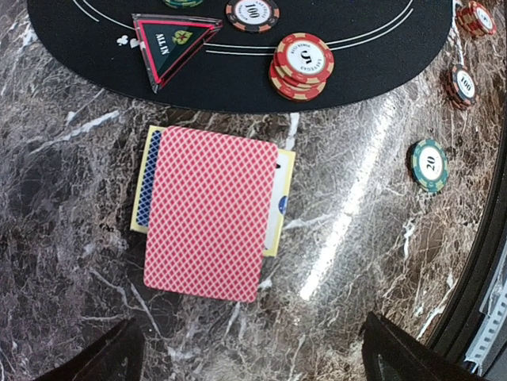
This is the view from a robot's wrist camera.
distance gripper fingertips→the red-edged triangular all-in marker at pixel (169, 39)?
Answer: Looks like 18.7cm.
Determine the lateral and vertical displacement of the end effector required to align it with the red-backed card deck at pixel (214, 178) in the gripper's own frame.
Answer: The in-plane displacement from the gripper axis to the red-backed card deck at pixel (214, 178) amounts to 2.0cm to the left and 3.6cm up.
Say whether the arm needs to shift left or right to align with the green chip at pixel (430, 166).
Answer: I'm going with right.
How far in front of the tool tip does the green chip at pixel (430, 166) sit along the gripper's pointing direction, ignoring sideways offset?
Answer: Estimated 11.1cm.
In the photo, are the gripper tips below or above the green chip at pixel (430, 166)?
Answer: In the photo, the gripper tips are below the green chip at pixel (430, 166).
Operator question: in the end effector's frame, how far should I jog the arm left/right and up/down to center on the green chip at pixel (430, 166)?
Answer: To line the gripper up with the green chip at pixel (430, 166) in its own frame, it should move 14.2cm to the right and 3.2cm up.
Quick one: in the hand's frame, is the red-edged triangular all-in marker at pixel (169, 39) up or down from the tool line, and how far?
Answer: The TCP, moving up or down in the gripper frame to center on the red-edged triangular all-in marker at pixel (169, 39), needs to go 11.7cm up.
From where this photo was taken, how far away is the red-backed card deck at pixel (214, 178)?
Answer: The red-backed card deck at pixel (214, 178) sits about 14.1cm away.
